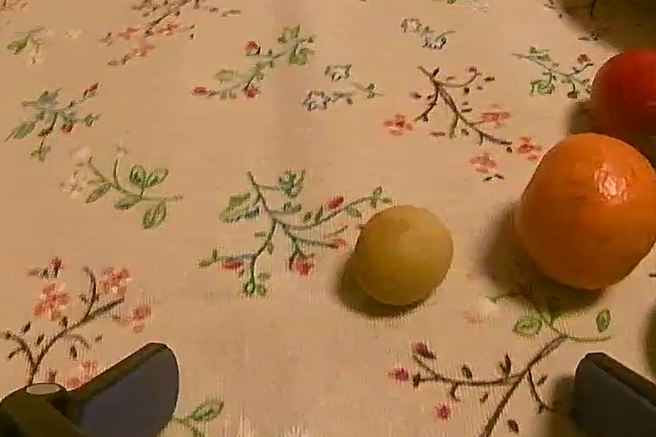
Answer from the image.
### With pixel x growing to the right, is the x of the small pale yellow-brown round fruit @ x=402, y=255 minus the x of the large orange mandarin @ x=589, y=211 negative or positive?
negative

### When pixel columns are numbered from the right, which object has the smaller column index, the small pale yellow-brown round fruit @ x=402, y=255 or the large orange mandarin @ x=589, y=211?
the large orange mandarin

